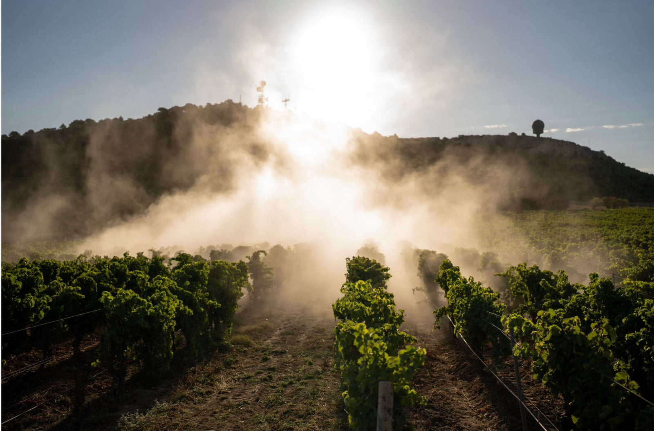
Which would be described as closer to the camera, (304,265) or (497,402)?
(497,402)

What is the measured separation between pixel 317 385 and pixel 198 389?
4.79 meters

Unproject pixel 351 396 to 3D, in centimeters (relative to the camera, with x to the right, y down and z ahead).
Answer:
(63, 465, 935)

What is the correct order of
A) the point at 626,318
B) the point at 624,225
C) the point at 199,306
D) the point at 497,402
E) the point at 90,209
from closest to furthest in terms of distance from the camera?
the point at 626,318 < the point at 497,402 < the point at 199,306 < the point at 624,225 < the point at 90,209

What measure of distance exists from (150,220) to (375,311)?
7096 centimetres

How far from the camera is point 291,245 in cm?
5566

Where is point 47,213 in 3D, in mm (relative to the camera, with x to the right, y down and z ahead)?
(-57612, -505, 74688)

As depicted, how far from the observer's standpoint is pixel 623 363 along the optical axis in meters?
9.97

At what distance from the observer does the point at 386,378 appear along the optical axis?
323 inches

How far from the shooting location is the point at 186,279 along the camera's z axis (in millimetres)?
18500

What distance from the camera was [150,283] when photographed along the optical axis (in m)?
16.6

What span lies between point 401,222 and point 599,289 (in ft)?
180

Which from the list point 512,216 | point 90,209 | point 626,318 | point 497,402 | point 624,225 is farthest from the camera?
point 90,209

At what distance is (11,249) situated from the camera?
4538cm

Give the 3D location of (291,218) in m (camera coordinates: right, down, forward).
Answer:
(-6.80, 0.62, 69.00)

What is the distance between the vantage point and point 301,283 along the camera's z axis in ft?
127

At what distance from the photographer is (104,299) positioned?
1367cm

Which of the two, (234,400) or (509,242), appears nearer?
(234,400)

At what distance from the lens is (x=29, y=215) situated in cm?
7394

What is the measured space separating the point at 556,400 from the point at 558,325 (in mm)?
3387

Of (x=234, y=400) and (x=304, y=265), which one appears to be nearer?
(x=234, y=400)

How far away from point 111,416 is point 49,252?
37261 millimetres

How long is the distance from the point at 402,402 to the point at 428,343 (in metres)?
12.5
